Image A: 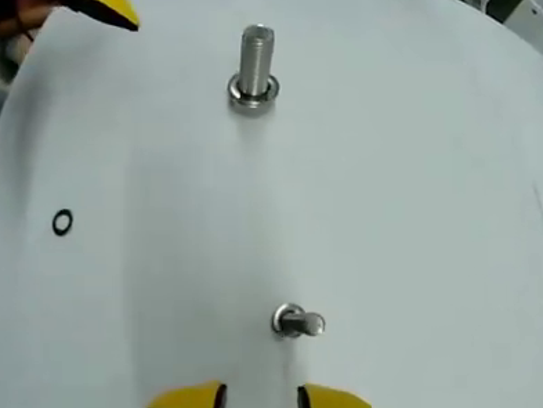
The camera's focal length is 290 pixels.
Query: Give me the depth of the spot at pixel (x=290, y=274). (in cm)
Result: approx. 17.0 centimeters
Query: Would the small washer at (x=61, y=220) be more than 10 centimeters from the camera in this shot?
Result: yes
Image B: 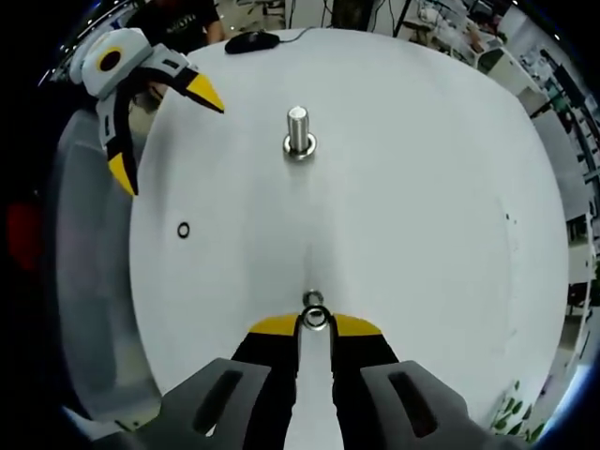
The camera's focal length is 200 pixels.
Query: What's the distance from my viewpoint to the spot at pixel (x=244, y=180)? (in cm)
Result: approx. 20.7 centimeters
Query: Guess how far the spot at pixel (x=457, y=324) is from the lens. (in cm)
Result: approx. 18.0 centimeters
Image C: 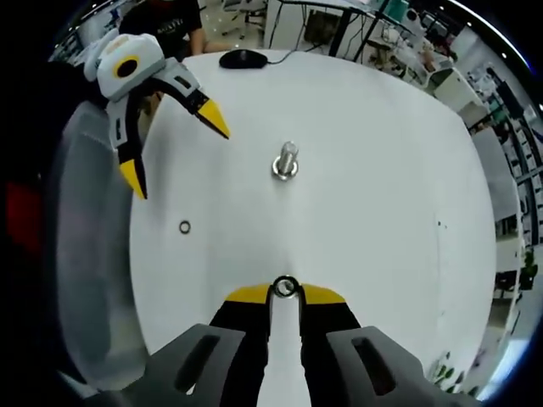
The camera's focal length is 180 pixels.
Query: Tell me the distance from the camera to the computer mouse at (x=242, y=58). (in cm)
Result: approx. 29.2 centimeters
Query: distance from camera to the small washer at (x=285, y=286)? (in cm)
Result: approx. 12.7 centimeters
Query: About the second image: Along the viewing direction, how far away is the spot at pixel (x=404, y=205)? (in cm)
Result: approx. 20.5 centimeters
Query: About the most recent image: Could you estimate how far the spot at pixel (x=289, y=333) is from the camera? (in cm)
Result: approx. 20.5 centimeters
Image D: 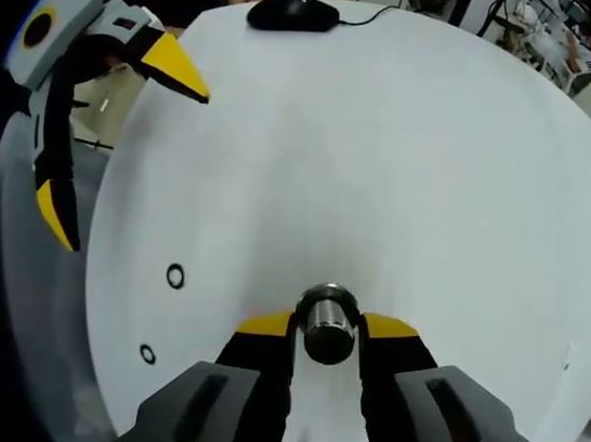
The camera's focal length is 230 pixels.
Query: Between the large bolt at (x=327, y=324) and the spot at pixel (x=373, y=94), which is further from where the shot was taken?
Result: the spot at pixel (x=373, y=94)
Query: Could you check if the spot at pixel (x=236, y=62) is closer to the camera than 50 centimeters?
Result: yes
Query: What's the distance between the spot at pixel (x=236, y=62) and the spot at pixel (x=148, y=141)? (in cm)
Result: approx. 11.8 centimeters
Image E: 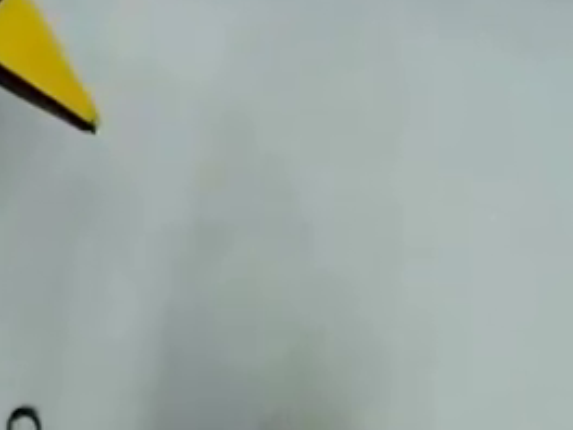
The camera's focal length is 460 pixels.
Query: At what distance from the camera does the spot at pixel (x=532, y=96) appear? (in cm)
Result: approx. 22.2 centimeters
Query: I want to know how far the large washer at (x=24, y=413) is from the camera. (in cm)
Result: approx. 15.0 centimeters
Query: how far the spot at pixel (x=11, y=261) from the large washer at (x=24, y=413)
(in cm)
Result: approx. 6.7 centimeters
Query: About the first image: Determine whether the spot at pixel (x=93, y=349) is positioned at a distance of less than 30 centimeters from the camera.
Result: yes
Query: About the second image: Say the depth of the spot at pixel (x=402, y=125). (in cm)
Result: approx. 22.6 centimeters
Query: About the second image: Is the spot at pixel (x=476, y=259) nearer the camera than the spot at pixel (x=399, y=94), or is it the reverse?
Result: the spot at pixel (x=476, y=259)
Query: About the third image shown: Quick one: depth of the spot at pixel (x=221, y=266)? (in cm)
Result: approx. 21.9 centimeters
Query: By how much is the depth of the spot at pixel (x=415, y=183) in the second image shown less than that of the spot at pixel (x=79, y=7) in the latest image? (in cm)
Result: 4.0 centimeters
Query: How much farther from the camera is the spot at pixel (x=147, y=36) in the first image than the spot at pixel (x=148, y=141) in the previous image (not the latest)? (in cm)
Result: 5.5 centimeters
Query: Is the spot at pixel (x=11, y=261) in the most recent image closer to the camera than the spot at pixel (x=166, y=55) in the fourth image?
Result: no
